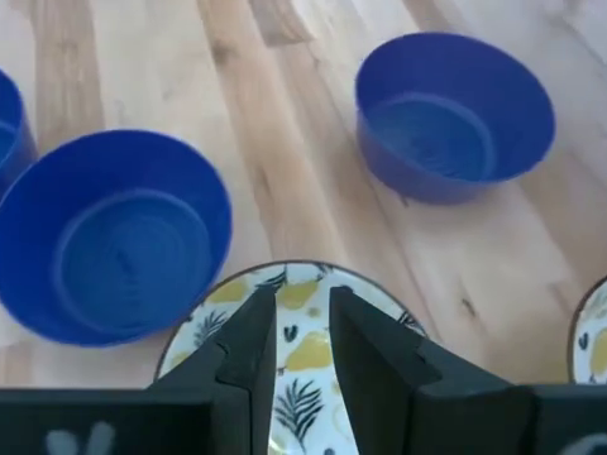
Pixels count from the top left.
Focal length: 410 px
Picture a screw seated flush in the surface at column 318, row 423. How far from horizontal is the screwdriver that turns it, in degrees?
79°
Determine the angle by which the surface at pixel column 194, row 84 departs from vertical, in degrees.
90°
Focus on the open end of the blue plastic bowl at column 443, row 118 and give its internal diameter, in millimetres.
110mm
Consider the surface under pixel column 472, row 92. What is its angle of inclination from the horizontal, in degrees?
71°
